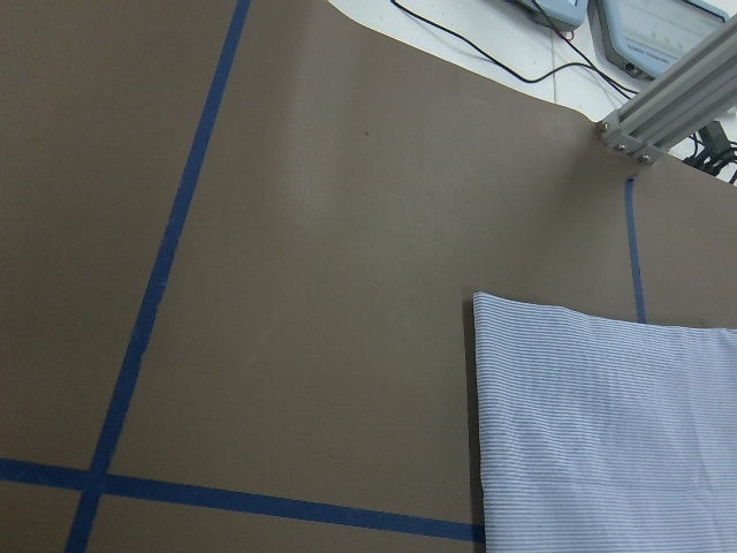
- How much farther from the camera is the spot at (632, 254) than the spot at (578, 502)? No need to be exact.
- ~13 centimetres
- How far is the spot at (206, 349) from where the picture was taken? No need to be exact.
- ~32 centimetres
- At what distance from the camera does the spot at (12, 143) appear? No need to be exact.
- ~32 centimetres
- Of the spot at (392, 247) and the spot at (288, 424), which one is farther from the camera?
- the spot at (392, 247)
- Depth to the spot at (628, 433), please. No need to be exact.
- ~42 centimetres
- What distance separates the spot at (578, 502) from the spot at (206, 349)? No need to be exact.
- ~27 centimetres
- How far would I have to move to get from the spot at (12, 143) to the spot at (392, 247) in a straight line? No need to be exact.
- ~25 centimetres
